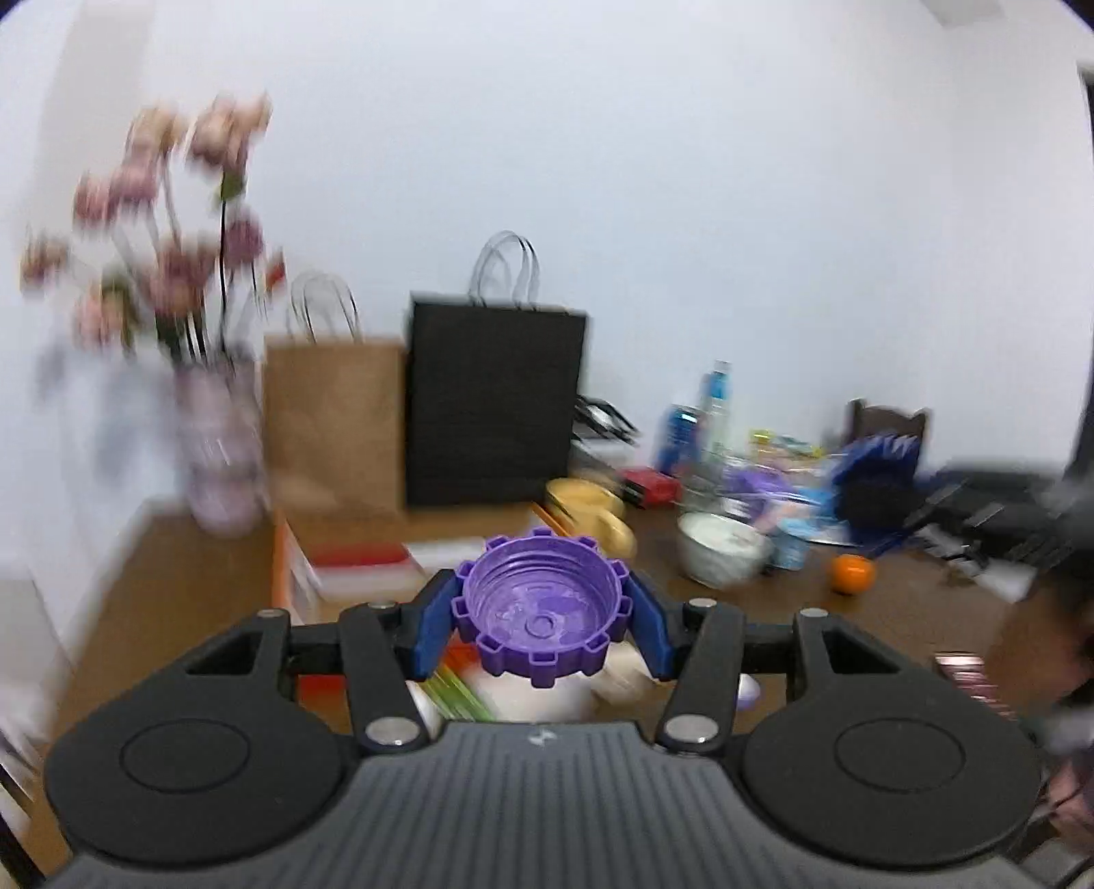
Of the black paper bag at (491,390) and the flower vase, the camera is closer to the flower vase.
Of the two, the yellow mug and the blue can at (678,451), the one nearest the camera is the yellow mug.
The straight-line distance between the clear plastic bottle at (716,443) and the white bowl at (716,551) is 15.2 in.
